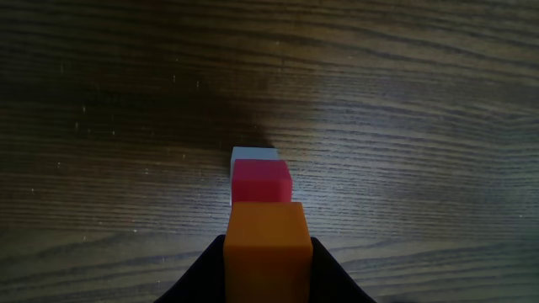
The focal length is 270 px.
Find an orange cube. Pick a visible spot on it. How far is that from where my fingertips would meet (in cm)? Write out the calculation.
Where the fingertips would meet: pixel (264, 253), depth ~ 9.6 cm
Orange cube: pixel (268, 245), depth ~ 8.1 cm
Forward = object depth - fingertip depth = 8.1 - 9.6 = -1.5 cm
Right of the fingertips ~ 0.1 cm
Down from the fingertips ~ -0.8 cm
Distance = sqrt(forward**2 + right**2 + down**2) = sqrt((-1.5)**2 + 0.1**2 + (-0.8)**2) = 1.7 cm
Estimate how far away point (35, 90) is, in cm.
14.9
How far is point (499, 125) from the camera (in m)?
0.169
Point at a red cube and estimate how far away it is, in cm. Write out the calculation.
Position in the image: (261, 177)
Opposite edges: (232, 180), (291, 180)
Apparent span = 291 - 232 = 59 px
True span ~ 2.5 cm
Distance = focal length * true span / apparent span = 270 * 2.5 / 59 = 11.4 cm
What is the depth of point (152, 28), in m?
0.144
